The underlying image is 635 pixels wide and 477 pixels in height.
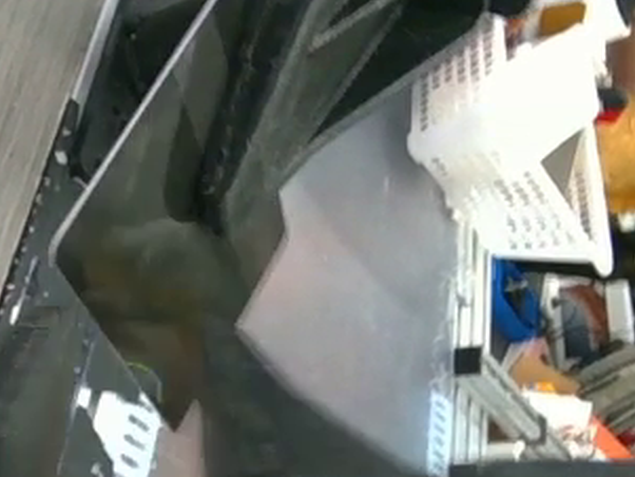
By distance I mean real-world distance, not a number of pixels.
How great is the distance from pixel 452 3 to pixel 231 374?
11.4cm

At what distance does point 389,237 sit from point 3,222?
0.447 m

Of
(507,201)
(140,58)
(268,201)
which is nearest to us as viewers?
(268,201)

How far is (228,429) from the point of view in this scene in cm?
9.4

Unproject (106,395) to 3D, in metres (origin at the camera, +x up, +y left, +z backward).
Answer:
(-0.085, 0.114, -0.483)

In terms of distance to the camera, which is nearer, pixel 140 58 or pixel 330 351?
pixel 140 58

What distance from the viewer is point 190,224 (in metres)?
0.158

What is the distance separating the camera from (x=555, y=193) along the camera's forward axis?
89.1cm

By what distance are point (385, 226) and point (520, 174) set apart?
144 millimetres

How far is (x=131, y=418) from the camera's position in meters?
0.498

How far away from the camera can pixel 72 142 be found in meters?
0.498

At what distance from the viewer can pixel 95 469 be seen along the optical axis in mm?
465

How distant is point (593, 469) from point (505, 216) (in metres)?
0.918

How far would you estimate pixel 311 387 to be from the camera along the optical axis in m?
0.673

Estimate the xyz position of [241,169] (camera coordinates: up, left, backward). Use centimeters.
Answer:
(1.2, 1.3, -15.4)

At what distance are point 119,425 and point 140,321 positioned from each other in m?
0.353

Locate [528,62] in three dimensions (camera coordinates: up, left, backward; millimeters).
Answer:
(165, -190, -894)

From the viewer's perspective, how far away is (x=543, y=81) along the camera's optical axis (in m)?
0.916

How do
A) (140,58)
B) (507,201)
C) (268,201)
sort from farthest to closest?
(507,201), (140,58), (268,201)

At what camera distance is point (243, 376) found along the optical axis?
108 millimetres

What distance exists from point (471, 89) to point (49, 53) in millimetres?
459

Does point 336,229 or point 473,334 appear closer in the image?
point 336,229
